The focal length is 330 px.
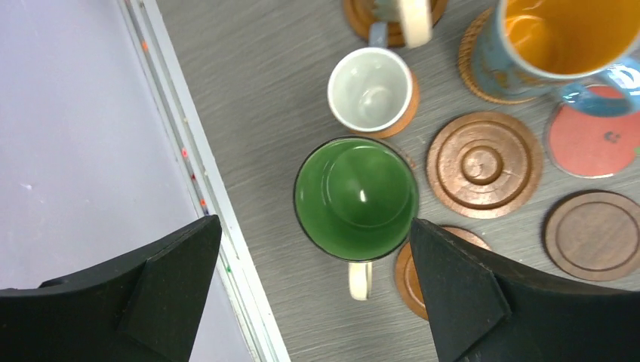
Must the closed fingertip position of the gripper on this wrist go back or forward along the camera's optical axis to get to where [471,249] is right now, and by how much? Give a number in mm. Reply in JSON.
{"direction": "back", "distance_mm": 48}

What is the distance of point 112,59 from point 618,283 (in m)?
0.63

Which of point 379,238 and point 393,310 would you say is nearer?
point 379,238

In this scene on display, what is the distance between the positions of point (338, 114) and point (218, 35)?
0.729 feet

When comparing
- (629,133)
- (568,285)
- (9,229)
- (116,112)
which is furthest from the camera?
(116,112)

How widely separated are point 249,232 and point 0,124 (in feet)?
0.84

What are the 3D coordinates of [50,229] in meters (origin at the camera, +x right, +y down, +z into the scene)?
(-0.236, 0.042, 0.282)

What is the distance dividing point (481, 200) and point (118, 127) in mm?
422

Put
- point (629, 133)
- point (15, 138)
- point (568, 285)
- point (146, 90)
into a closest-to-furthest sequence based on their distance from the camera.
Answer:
point (568, 285) → point (15, 138) → point (629, 133) → point (146, 90)

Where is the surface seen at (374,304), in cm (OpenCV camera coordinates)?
(6.4, 14.4, 38.1)

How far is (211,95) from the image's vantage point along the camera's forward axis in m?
0.41

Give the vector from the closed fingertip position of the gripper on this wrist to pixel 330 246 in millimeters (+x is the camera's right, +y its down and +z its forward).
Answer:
(12, 36, 121)

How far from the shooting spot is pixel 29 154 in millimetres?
286

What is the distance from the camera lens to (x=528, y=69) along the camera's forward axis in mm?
214

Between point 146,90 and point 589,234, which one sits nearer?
point 589,234

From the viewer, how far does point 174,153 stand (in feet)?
1.50

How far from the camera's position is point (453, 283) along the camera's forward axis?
0.333 ft

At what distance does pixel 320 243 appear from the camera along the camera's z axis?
0.27m

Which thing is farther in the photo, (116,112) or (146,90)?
(146,90)

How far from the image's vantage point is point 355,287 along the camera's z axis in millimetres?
282

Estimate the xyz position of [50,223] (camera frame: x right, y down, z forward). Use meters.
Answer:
(-0.237, 0.037, 0.284)

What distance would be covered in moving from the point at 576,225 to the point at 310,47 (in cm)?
33.3

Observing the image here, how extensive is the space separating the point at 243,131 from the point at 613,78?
0.34 metres

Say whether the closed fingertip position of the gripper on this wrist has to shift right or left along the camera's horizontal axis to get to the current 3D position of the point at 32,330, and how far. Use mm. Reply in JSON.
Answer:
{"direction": "left", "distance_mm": 44}

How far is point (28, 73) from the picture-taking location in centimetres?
30.9

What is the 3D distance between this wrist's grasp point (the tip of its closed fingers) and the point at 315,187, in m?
0.17

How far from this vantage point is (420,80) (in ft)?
1.14
